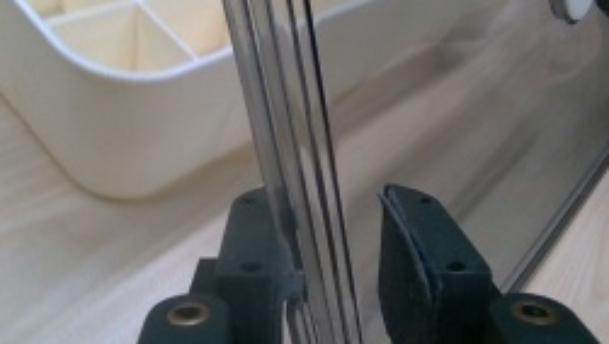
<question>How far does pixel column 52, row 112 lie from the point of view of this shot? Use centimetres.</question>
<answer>About 19.0 centimetres from the camera.</answer>
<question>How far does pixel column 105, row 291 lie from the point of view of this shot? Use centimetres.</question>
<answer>About 19.3 centimetres from the camera.</answer>
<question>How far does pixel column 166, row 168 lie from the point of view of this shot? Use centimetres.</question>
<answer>About 21.3 centimetres from the camera.</answer>
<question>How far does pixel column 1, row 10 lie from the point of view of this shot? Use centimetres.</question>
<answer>About 17.9 centimetres from the camera.</answer>
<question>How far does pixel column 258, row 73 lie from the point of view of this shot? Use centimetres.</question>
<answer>About 7.5 centimetres from the camera.</answer>
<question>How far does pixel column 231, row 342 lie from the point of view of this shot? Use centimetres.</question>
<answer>About 6.5 centimetres from the camera.</answer>
